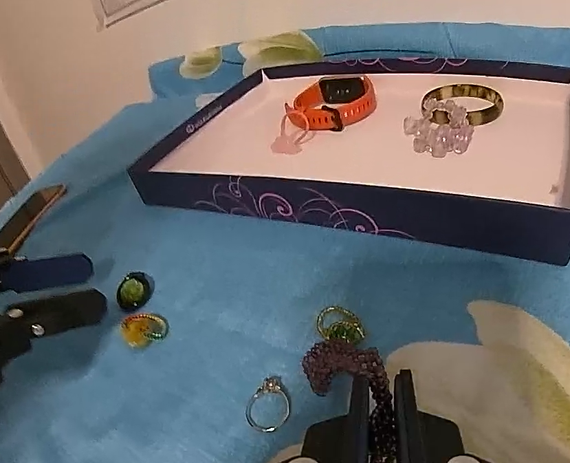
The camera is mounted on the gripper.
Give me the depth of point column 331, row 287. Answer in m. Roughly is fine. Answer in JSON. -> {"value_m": 0.19}
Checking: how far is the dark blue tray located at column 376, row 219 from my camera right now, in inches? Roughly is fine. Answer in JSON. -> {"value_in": 8}
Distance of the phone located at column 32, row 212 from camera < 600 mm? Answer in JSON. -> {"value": true}
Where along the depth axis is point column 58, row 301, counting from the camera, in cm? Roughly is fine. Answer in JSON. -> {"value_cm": 18}
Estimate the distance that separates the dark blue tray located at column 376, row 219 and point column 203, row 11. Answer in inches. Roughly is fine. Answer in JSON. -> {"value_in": 18}
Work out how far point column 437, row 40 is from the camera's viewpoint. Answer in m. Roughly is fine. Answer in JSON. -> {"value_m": 0.36}
